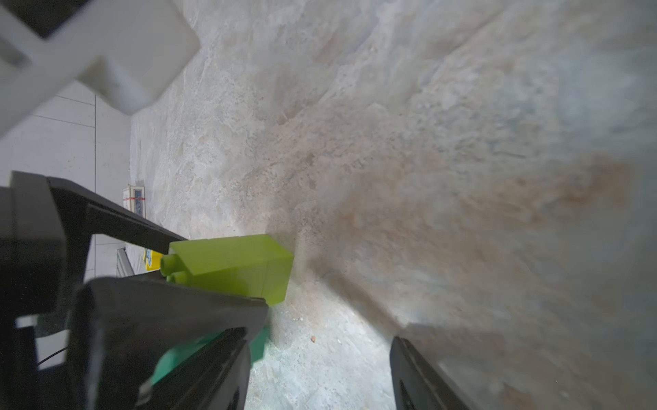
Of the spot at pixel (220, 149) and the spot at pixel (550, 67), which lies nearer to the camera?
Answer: the spot at pixel (550, 67)
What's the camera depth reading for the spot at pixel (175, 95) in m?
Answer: 0.277 m
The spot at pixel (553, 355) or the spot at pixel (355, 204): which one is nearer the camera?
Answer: the spot at pixel (553, 355)
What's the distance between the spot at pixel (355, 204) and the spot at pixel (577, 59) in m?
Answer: 0.080 m
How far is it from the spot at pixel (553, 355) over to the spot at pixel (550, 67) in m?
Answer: 0.078 m
